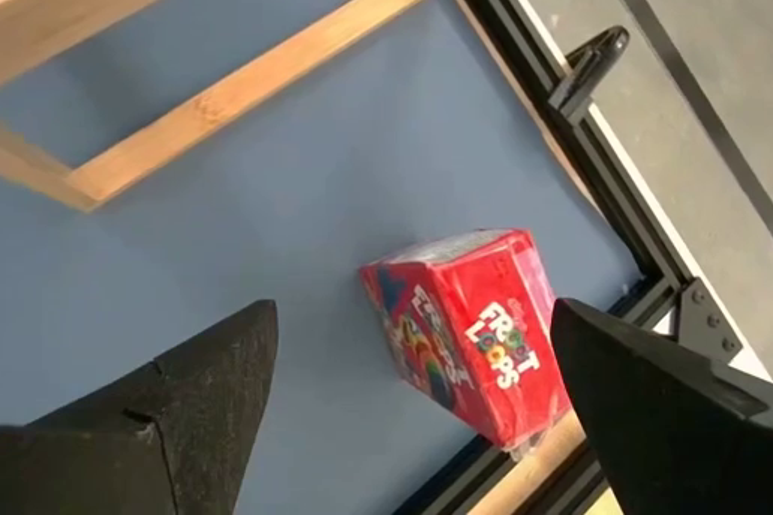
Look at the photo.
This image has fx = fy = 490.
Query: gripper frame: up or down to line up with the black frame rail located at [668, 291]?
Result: Down
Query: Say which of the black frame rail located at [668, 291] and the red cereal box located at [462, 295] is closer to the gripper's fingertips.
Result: The red cereal box
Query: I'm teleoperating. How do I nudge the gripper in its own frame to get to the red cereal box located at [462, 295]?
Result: 1.9 cm to the right / 2.4 cm down / 6.4 cm forward
